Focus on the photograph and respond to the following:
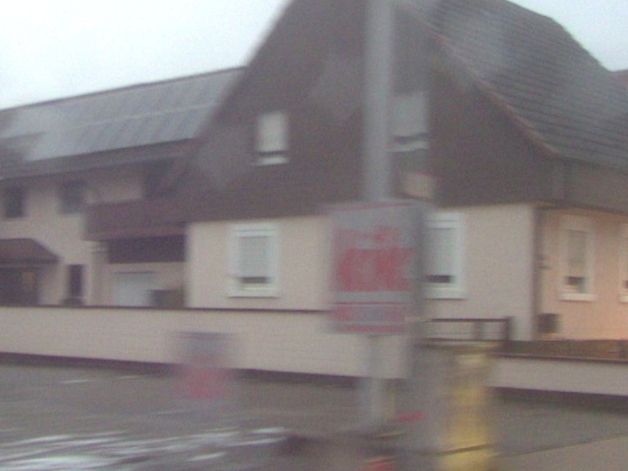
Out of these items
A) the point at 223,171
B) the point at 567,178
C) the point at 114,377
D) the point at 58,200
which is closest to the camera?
the point at 114,377

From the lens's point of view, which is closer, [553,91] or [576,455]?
[576,455]

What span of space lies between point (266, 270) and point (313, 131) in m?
3.12

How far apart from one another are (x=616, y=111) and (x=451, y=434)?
16003 mm

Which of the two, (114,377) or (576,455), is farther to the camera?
(114,377)

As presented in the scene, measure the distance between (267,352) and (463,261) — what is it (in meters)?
4.45

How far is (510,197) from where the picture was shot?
59.4ft

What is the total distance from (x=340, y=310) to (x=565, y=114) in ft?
37.7

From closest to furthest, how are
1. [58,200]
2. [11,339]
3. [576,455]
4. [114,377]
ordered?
1. [576,455]
2. [114,377]
3. [11,339]
4. [58,200]

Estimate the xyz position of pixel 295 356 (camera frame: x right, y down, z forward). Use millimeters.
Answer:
(-348, 2075, 16076)

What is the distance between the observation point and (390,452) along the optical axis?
8084 millimetres

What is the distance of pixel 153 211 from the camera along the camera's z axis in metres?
25.4

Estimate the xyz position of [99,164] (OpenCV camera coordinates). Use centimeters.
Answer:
(-644, -212, 2629)

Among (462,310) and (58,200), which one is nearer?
(462,310)

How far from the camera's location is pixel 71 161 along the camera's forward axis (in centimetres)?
2731

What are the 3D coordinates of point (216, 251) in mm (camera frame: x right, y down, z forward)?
(-2292, 346, 21007)

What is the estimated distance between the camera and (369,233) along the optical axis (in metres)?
8.97

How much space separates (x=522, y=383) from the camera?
14.4 metres

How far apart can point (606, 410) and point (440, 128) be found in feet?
22.4

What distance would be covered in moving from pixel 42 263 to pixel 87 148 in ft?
14.5

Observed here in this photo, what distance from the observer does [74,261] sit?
92.3ft

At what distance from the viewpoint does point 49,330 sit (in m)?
18.9

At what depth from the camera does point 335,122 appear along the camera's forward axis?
64.8 feet
